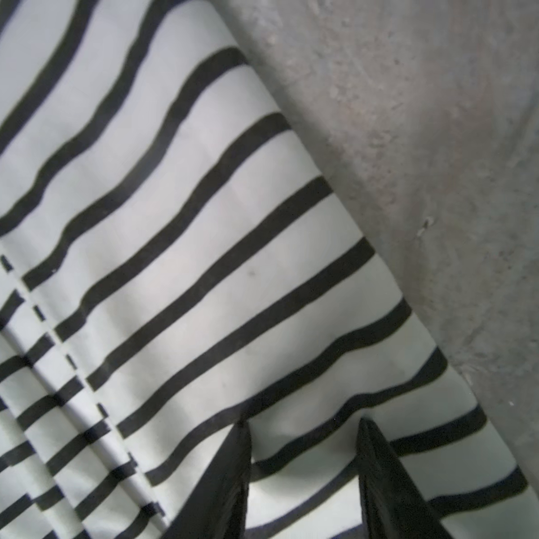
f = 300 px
Tell me the sideways distance I'd have to cover to line up with the striped cloth at x=126, y=283.
Answer:
Left: 2.0 in
how much further forward from fingertips to the striped cloth at x=126, y=283
Answer:
0.8 in
how much up/down does the arm need to go, in the tool frame, to face the striped cloth at x=126, y=283 straight on
Answer:
Up: 1.6 in
